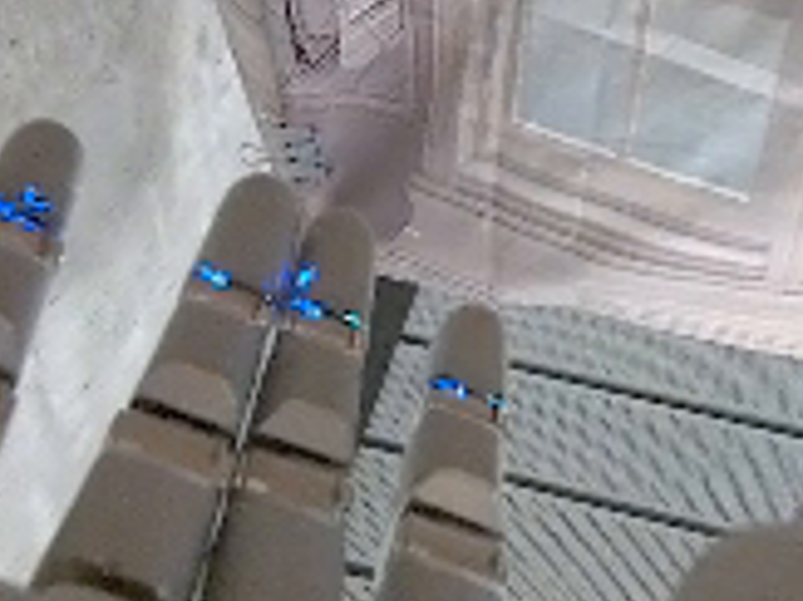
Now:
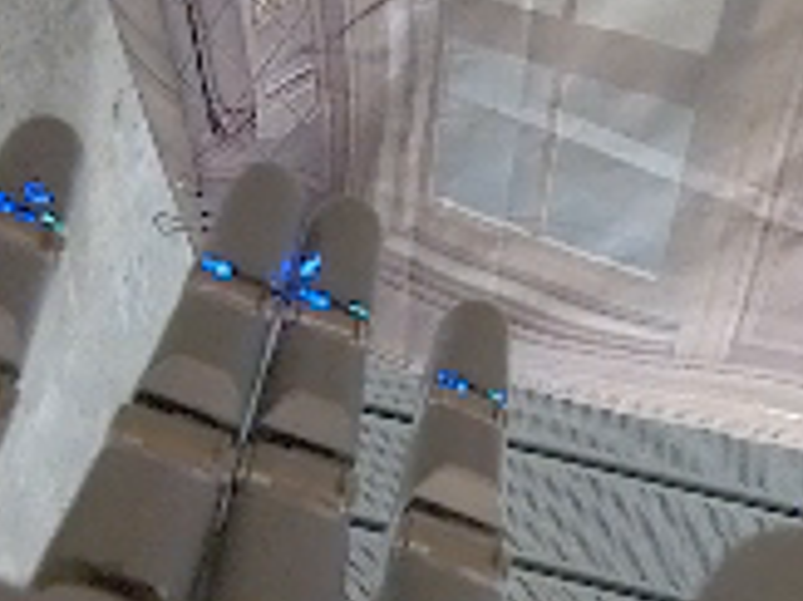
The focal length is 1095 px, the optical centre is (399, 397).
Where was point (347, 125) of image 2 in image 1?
[430, 49]
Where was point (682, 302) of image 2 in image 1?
[773, 223]
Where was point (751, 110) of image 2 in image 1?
out of view
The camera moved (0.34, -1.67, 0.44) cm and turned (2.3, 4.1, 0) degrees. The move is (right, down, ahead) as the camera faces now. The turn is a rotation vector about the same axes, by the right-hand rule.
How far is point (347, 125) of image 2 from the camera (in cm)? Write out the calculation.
Match in image 1: (430, 49)
Lens distortion: small, but non-square pixels can throw off triangulation
Depth by eye ~ 78.9 cm
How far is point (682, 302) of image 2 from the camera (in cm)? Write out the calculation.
Match in image 1: (773, 223)
Lens distortion: small, but non-square pixels can throw off triangulation
Depth by eye ~ 71.9 cm
